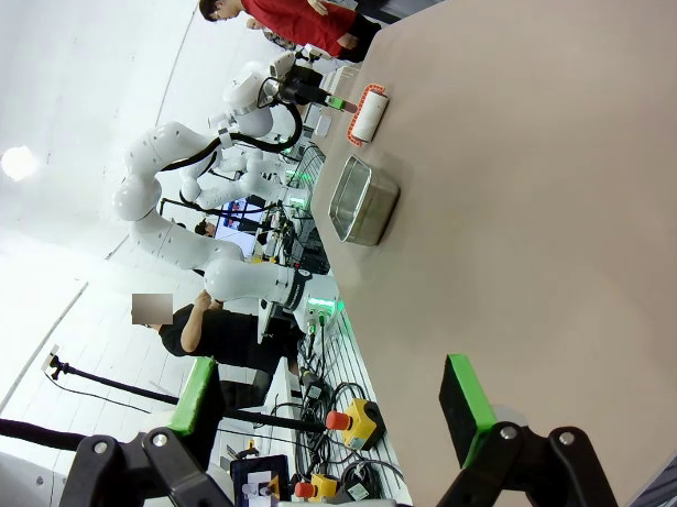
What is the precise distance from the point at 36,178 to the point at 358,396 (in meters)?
5.000

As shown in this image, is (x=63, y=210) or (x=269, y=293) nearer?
(x=269, y=293)

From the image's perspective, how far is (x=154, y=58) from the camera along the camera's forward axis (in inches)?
156.87

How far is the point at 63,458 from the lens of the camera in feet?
6.801

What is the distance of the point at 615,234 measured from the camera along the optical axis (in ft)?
0.746

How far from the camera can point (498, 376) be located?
303 millimetres

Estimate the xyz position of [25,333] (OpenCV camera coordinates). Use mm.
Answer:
(-2872, 720, 2791)

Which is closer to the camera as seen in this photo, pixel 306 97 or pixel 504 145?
pixel 504 145

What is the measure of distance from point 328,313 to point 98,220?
4418 millimetres

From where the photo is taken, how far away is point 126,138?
4170 mm

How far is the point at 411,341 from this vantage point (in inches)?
17.81

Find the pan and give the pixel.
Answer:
[361, 196]

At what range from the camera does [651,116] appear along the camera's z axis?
0.208 metres

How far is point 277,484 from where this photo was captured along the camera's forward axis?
1005 millimetres

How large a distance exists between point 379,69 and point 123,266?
4675 millimetres

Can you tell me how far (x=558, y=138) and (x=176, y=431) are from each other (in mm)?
351

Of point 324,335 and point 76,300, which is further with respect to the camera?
point 76,300

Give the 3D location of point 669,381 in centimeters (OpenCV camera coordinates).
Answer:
(18.8, 7.1, 16.0)
